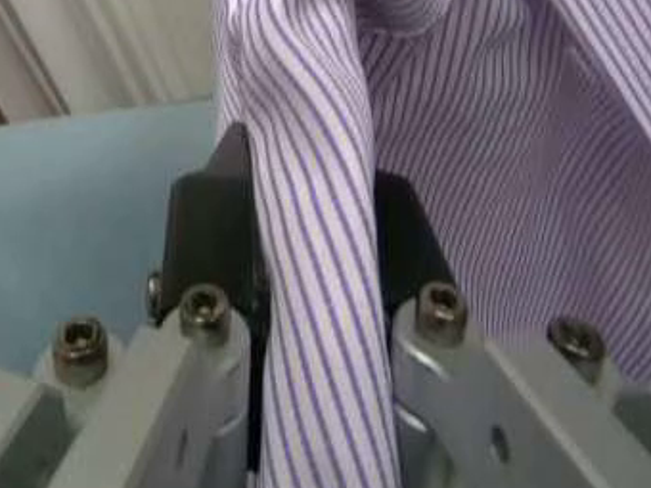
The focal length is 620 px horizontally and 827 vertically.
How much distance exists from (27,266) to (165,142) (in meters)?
0.172

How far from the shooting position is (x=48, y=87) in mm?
1173

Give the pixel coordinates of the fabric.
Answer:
(320, 207)

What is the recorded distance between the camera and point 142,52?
1168mm

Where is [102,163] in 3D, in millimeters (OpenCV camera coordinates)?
(-222, -59, 588)

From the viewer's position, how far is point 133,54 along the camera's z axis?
3.823 feet

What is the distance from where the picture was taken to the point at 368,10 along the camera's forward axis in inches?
5.53

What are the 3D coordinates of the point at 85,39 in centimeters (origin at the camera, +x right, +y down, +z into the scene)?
(-47.2, -30.1, 114.3)

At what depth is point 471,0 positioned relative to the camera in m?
0.158

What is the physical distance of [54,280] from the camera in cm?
61.6

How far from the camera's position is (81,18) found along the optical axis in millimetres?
1118

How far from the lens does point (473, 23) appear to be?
0.161m
